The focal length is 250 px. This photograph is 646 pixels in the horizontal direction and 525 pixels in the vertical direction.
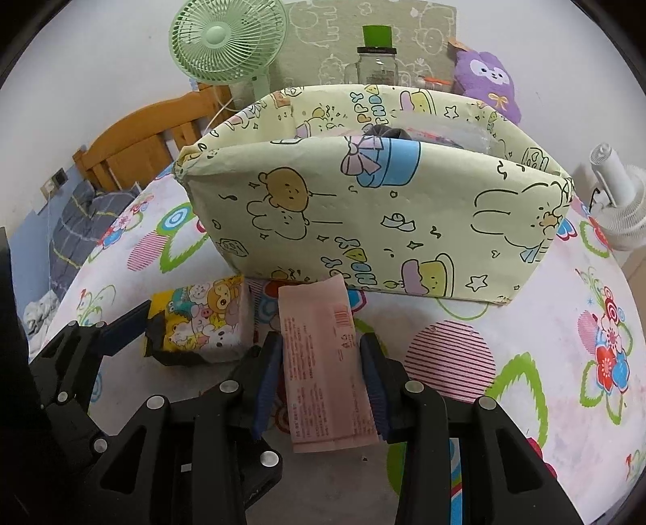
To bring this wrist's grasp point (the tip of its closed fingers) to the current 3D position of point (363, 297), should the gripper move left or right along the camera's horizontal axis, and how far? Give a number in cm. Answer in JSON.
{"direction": "right", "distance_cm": 2.6}

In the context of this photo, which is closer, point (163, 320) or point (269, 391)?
point (269, 391)

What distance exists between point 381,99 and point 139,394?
0.303m

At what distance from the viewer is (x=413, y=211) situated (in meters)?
0.096

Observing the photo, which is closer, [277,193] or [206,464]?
[206,464]

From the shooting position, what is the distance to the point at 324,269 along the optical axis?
142 mm

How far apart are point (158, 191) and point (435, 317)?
39.0 cm

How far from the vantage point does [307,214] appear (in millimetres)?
108

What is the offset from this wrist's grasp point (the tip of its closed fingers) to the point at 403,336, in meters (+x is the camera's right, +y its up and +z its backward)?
(0.047, 0.002, -0.007)

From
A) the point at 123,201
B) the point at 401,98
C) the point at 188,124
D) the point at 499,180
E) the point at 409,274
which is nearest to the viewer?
the point at 499,180

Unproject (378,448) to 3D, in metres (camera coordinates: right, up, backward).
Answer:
(0.029, -0.085, -0.100)

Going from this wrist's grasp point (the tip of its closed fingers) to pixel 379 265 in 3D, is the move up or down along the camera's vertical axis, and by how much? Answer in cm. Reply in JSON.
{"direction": "up", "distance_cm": 4.3}

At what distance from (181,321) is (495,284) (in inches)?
7.37

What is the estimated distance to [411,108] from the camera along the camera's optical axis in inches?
6.73

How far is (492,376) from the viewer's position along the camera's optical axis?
11.1 centimetres

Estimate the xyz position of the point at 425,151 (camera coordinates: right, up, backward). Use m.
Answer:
(0.037, 0.044, -0.074)

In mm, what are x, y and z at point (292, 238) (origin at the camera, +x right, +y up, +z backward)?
(-14, 19, -124)

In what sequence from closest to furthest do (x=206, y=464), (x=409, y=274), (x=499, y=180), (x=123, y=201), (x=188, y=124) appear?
(x=206, y=464) → (x=499, y=180) → (x=409, y=274) → (x=188, y=124) → (x=123, y=201)

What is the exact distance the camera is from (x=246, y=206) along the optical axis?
0.111m

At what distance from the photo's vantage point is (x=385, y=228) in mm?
107

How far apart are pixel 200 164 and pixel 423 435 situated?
5.11 inches

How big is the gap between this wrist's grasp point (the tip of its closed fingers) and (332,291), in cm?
3.0

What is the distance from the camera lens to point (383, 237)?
111mm

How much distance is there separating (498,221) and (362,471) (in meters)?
0.133

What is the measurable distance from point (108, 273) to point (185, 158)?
218 mm

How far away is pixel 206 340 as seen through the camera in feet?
0.403
